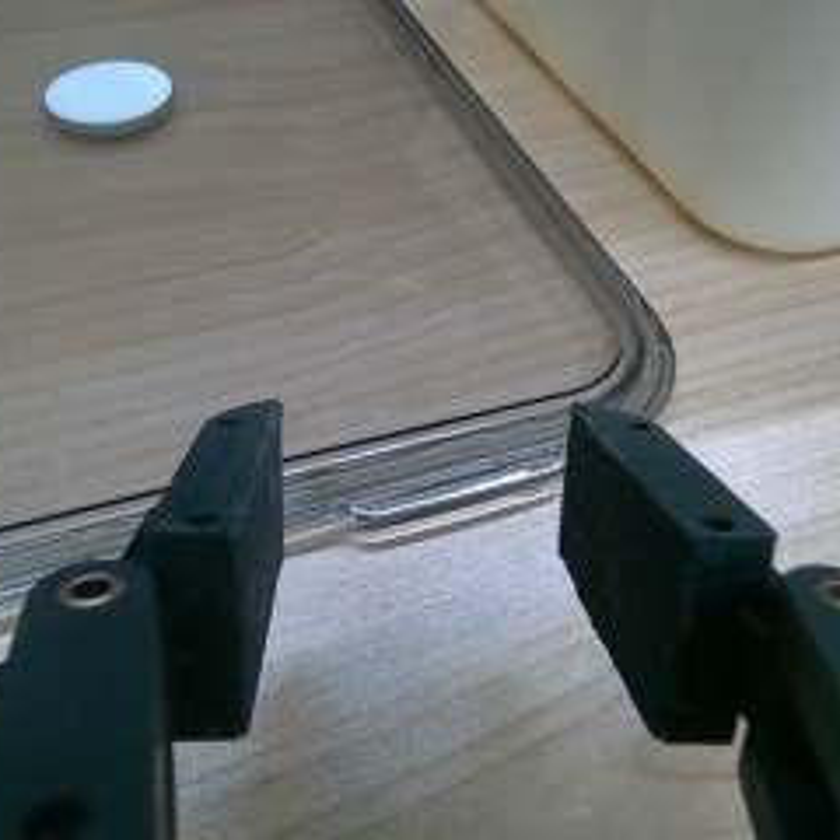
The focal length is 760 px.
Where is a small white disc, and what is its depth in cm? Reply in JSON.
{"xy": [106, 99], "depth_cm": 21.7}
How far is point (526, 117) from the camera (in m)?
0.22
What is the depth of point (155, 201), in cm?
19.2
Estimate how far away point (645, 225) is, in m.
0.19
